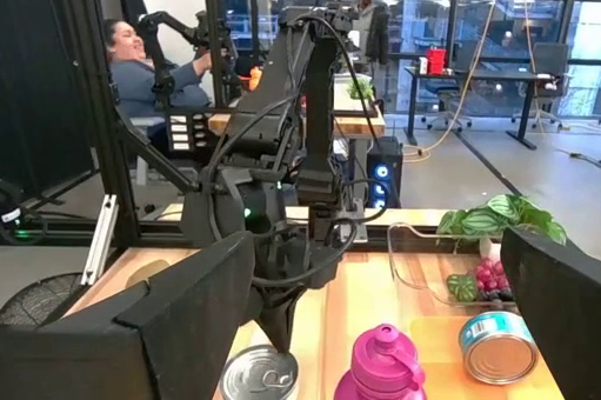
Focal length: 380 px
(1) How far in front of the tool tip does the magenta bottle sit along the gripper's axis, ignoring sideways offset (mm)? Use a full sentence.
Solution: In the gripper's forward direction, the gap from the tips to the magenta bottle measures 94 mm.
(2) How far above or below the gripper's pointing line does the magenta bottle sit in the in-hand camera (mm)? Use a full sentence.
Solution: In the wrist camera image, the vertical offset of the magenta bottle from the gripper's pointing line is 150 mm down.
